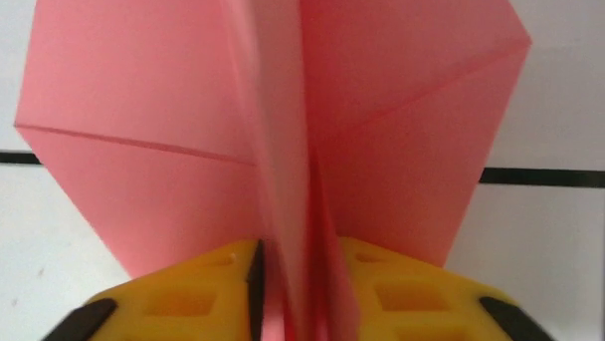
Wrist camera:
<question>Report fingertip-to-paper plane at (157, 69) range.</question>
<answer>5.7 cm</answer>
